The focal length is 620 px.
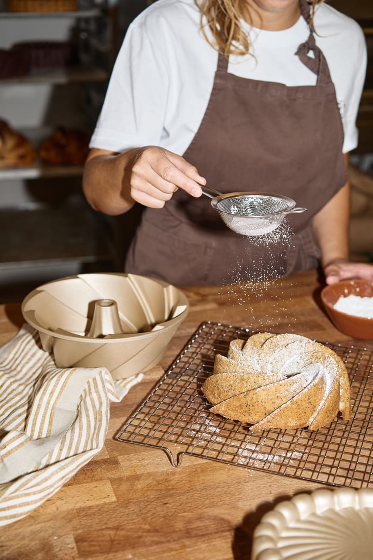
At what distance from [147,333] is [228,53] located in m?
0.74

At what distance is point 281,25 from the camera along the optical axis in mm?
1451

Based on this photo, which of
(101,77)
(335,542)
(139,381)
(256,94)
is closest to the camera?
(335,542)

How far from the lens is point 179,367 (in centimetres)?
109

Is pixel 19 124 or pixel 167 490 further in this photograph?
pixel 19 124

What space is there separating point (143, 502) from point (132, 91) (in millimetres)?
919

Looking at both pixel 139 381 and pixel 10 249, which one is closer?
pixel 139 381

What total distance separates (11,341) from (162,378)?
0.35m

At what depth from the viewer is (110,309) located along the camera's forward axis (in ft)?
3.64

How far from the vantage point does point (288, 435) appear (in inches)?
35.9

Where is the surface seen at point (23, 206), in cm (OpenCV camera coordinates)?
(-92, -41, 347)

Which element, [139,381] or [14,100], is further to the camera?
[14,100]

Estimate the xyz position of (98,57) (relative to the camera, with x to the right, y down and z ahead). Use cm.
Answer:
(-42, -107, 299)

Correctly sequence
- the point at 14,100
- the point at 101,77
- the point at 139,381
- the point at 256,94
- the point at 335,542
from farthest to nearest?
the point at 14,100 → the point at 101,77 → the point at 256,94 → the point at 139,381 → the point at 335,542

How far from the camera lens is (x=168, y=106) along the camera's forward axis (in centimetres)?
143

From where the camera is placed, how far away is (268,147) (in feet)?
4.80

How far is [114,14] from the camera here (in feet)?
8.58

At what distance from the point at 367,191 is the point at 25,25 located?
1896mm

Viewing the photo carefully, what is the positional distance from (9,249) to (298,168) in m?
1.89

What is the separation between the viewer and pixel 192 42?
1.40 meters

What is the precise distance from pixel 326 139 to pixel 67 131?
5.62 ft

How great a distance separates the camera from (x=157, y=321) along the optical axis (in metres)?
1.19

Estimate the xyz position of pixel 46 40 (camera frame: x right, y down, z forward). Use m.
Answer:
(-0.72, -1.23, 3.18)
